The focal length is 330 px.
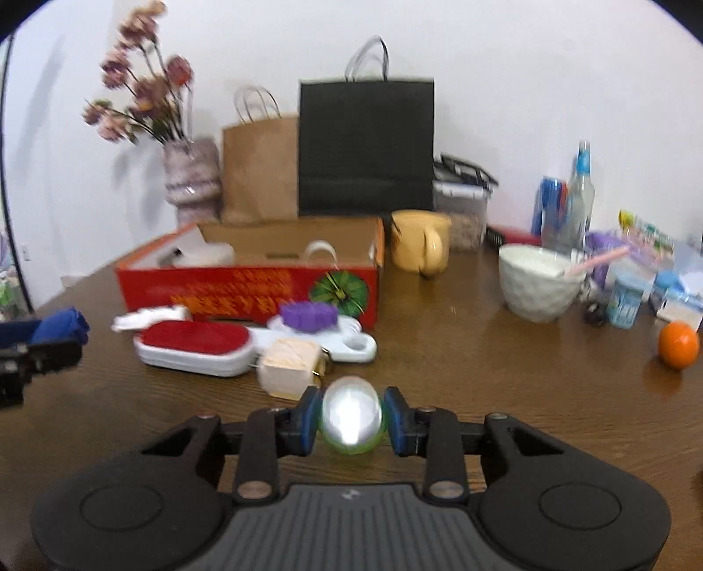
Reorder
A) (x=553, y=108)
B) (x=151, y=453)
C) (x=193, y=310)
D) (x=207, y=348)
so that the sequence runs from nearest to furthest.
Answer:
1. (x=151, y=453)
2. (x=207, y=348)
3. (x=193, y=310)
4. (x=553, y=108)

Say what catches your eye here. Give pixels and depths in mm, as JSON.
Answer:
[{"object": "wooden block", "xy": [289, 362], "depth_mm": 243}, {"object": "red lint brush", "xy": [192, 345], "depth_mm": 269}, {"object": "wooden table", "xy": [483, 351], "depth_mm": 310}, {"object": "open red cardboard box", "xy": [245, 285], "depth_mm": 328}, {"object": "green spray bottle", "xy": [351, 420], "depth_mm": 122}, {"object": "tape roll", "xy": [320, 252], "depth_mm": 529}]

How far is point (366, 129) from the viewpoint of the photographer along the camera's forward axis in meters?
0.519

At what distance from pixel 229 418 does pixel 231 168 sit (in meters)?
0.616

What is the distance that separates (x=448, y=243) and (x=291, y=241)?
0.257 metres

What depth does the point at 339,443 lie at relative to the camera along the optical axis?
0.397 ft

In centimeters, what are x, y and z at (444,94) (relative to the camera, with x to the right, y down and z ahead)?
(19.0, -46.1, 54.5)

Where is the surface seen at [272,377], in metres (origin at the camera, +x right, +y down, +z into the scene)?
(-0.062, 0.047, 0.243)

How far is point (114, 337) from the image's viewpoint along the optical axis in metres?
0.322

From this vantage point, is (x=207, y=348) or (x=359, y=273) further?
(x=359, y=273)

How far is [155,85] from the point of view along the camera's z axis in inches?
17.01

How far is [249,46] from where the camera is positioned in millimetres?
537

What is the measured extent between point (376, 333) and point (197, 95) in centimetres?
75.1

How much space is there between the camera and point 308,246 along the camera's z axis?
1.757 ft

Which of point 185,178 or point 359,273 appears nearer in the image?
point 359,273

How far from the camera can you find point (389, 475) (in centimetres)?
19.0

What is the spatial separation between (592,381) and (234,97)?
0.853m

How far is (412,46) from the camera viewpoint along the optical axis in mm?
500
